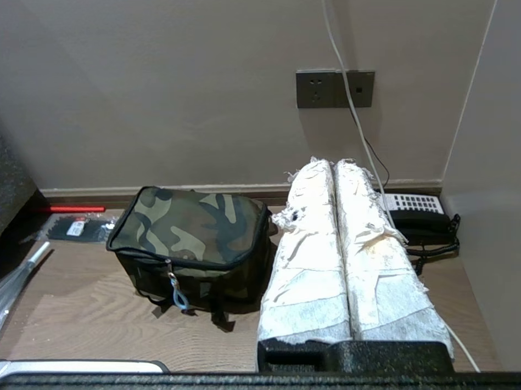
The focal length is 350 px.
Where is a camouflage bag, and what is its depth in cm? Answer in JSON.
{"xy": [190, 236], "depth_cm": 75.7}
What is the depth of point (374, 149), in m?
0.937
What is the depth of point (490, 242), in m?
0.743
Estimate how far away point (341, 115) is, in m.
0.864
